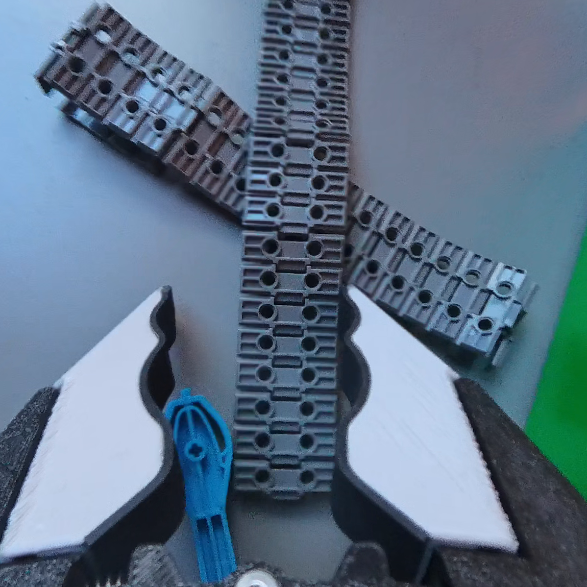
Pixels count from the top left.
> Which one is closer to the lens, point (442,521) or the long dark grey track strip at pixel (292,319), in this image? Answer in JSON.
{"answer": "point (442,521)"}
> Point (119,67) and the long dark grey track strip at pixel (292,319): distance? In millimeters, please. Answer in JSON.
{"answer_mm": 113}
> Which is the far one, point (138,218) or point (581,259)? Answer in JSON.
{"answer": "point (581,259)"}
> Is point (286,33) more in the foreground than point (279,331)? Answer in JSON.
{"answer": false}
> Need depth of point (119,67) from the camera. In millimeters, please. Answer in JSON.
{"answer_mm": 156}
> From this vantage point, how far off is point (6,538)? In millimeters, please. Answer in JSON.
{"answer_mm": 55}
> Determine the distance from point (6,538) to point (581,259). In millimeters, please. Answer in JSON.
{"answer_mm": 217}
